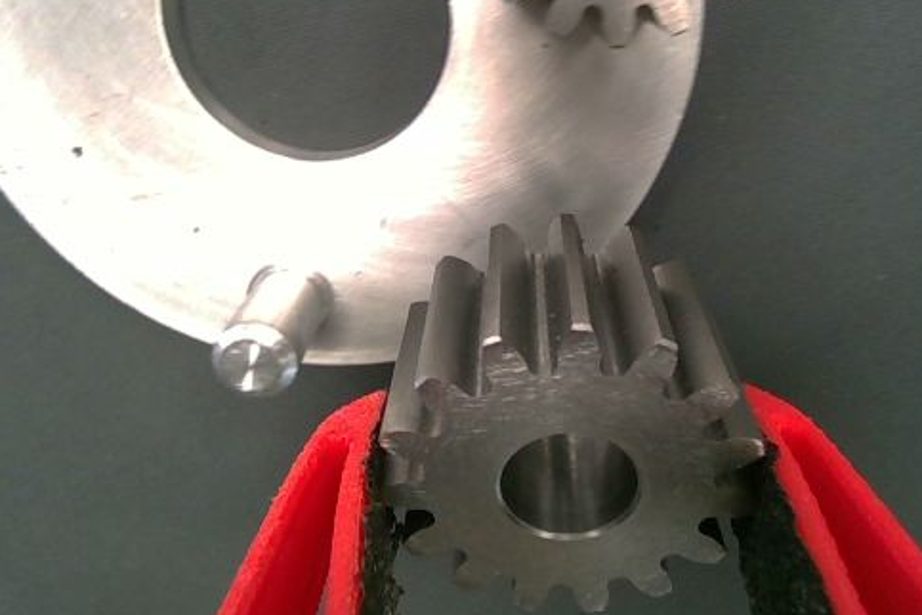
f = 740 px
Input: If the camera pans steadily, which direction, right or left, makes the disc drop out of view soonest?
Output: right
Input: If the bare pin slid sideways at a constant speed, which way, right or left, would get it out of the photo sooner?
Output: left
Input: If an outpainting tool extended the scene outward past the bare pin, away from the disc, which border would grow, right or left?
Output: right
